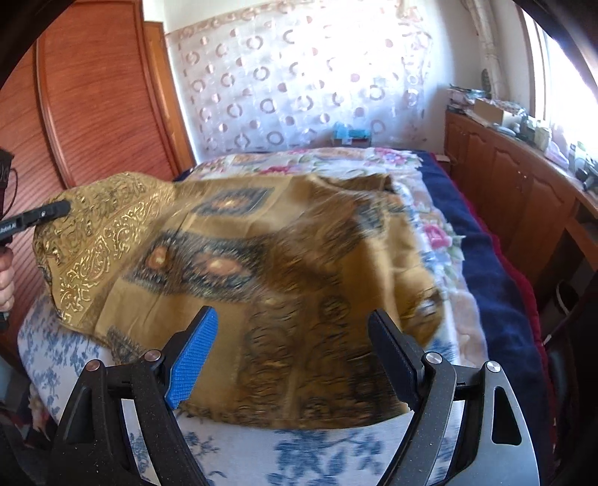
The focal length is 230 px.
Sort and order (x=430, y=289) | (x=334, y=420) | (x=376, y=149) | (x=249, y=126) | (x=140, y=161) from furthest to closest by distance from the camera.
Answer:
(x=249, y=126), (x=376, y=149), (x=140, y=161), (x=430, y=289), (x=334, y=420)

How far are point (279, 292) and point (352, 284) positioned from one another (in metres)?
0.056

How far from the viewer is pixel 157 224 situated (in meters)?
0.312

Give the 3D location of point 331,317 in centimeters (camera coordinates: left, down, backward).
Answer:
(-2.6, 4.7, -15.0)

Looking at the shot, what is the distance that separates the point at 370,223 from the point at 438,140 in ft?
7.044

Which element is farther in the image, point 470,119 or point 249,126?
point 249,126

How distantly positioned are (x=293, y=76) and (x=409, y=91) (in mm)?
974

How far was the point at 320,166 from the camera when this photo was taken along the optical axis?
1115mm

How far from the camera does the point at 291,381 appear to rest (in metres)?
0.131

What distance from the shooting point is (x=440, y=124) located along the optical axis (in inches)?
59.89

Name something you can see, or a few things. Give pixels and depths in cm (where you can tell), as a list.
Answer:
- mustard-brown patterned cloth (239,254): 22.1 cm
- circle-patterned curtain (299,82): 157.9 cm
- bed (497,284)
- wooden cabinet (516,187)

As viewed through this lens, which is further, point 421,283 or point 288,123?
point 288,123

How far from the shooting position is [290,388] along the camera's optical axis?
0.423 ft

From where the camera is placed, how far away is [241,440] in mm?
110

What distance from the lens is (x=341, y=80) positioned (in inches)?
59.44

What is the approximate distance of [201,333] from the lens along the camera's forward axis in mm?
90

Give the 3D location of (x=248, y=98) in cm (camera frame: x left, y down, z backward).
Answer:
(40.1, -134.0, -172.7)

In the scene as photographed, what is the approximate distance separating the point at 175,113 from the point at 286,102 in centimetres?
110.0
